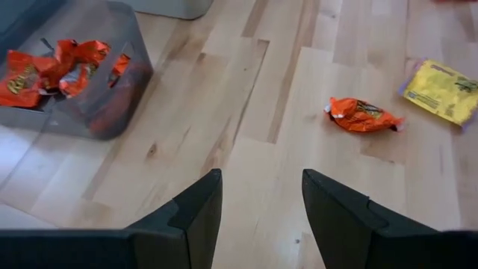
Measure how far the yellow packet located at x=438, y=89 is from the gripper's fingertips. A rough figure will do. Answer: Around 283 millimetres
Measure how far the orange-red packet located at x=20, y=83 is from the gripper's fingertips. A rough figure will do. Answer: Around 343 millimetres
Measure how far the orange candy packet located at x=357, y=116 is from the gripper's fingertips. A rough figure will do. Answer: Around 189 millimetres
